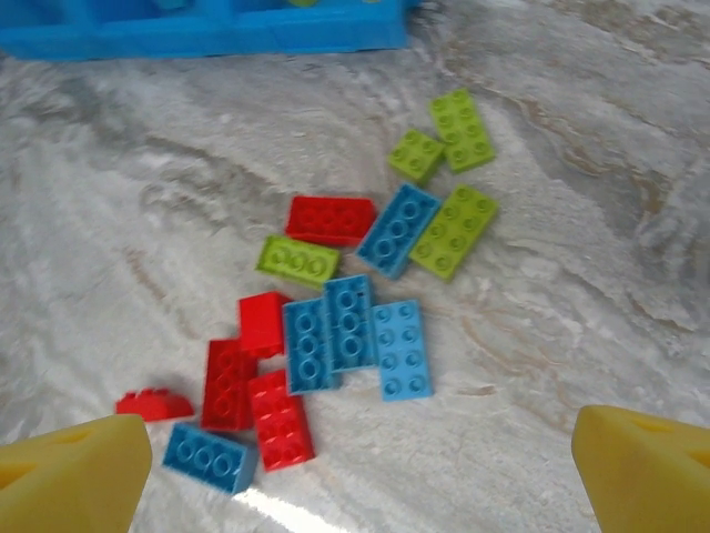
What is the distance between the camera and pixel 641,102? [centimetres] roughly 29.9 cm
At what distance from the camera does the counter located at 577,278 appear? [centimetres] roughly 28.3 cm
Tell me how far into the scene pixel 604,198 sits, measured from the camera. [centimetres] roughly 29.0 cm
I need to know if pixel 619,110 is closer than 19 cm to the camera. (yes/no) no
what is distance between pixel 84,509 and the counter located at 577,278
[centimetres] roughly 28.6 cm
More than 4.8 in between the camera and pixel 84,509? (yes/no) no
